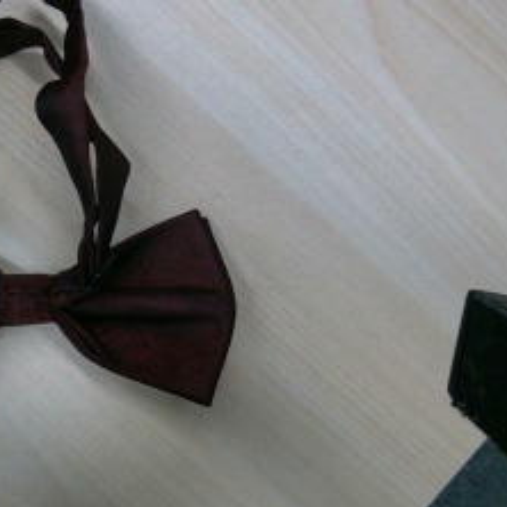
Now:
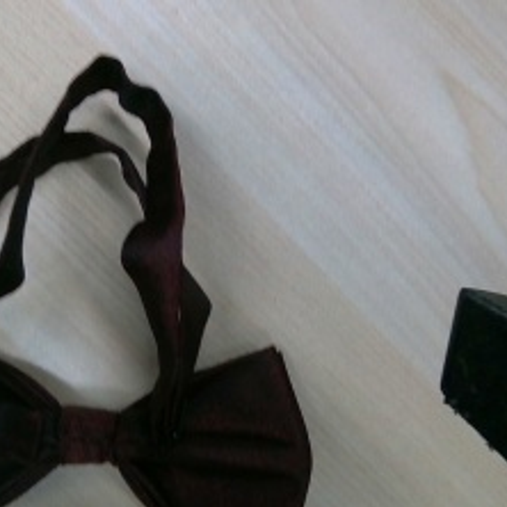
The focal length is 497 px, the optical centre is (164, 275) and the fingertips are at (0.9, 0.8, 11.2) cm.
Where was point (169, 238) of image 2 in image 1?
[73, 84]
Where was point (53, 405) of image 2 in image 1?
out of view
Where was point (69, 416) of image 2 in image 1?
[9, 279]
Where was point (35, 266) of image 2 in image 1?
out of view
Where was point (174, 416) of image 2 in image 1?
[98, 261]
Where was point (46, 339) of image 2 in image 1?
out of view
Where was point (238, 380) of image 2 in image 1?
[164, 241]
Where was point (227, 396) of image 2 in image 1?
[153, 254]
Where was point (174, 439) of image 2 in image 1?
[100, 281]
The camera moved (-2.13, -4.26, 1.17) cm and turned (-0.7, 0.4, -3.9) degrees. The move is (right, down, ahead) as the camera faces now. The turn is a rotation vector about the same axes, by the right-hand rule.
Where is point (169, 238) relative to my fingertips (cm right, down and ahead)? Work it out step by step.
Match in image 1: (73, 84)
Lens distortion: small
Corrected for the turn = (73, 84) rotated by (0.7, -0.4, 3.9) degrees = (82, 71)
Shift in y = 71 − 238 = -167 px
Pixels from centre = 71 − 275 = -204 px
Depth = (focal length × move down − pixels from centre × move ahead) ÷ shift = (497 × (-4.26) − (-204) × 1.17) ÷ (-167) = (-2117.22 − (-238.68)) ÷ (-167) = -1878.54 ÷ (-167) = 11.2 cm
Right of the camera = (x − centre x) × depth ÷ focal length = (169 − 164) × 11.2 ÷ 497 = 0.1 cm
Down from the camera = (y − centre y) × depth ÷ focal length = (238 − 275) × 11.2 ÷ 497 = -0.8 cm
From the fingertips = (right, down, depth) − fingertips = (0.1, -0.8, 11.2) − (0.9, 0.8, 11.2) = (-0.8, -1.6, 0.0) cm
Between the fingers? maybe
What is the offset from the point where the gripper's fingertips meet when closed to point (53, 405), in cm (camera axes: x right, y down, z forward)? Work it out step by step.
Match in image 1: out of view, so can't triangulate
Depth by eye ≈ 13.8 cm
Right of the camera = (x − centre x) × depth ÷ focal length = (53 − 164) × 13.8 ÷ 497 = -3.1 cm
Down from the camera = (y − centre y) × depth ÷ focal length = (405 − 275) × 13.8 ÷ 497 = 3.6 cm
From the fingertips = (right, down, depth) − fingertips = (-3.1, 3.6, 13.8) − (0.9, 0.8, 11.2) = (-4.0, 2.8, 2.6) cm
Between the fingers? no
